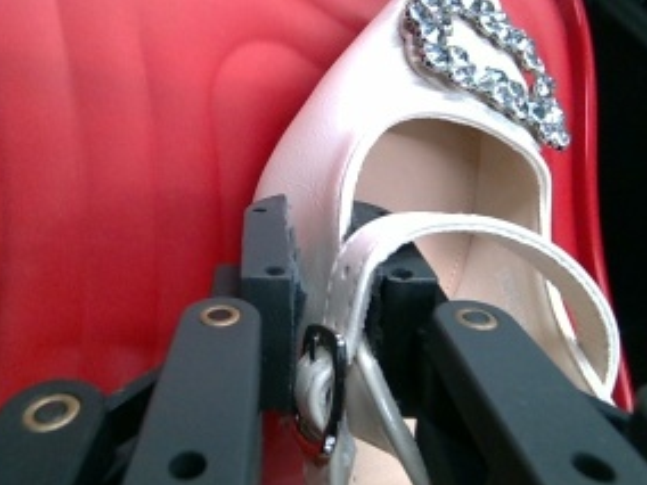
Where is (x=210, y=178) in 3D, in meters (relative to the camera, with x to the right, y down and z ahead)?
(-0.033, -0.019, 0.142)

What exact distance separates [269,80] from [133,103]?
0.151 feet

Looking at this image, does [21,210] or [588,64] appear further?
[588,64]

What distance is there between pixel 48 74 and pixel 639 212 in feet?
3.58

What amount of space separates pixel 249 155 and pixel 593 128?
19.1 cm

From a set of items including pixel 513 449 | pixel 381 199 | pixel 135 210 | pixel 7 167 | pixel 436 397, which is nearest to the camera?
pixel 513 449

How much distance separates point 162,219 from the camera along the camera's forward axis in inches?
5.21

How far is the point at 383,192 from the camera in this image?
0.17 meters

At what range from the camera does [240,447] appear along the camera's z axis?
0.05 meters

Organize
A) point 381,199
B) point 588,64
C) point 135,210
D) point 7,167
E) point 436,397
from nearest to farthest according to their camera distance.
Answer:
point 436,397, point 7,167, point 135,210, point 381,199, point 588,64

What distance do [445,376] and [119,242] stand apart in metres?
0.09

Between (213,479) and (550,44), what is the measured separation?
0.874 ft

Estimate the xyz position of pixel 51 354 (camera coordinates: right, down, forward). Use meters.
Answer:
(-0.066, 0.027, 0.112)

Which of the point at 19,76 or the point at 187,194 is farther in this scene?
the point at 187,194

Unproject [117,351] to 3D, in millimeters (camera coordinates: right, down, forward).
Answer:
(-52, 28, 120)

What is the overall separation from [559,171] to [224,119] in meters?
0.18

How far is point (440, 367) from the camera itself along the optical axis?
0.237 feet

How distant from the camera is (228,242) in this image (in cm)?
14.0

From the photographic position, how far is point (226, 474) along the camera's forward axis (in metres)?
0.05

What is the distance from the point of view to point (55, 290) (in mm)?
114

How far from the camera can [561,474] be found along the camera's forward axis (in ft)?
0.17

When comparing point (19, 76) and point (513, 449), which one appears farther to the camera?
point (19, 76)

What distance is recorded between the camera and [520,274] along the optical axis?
0.17 m
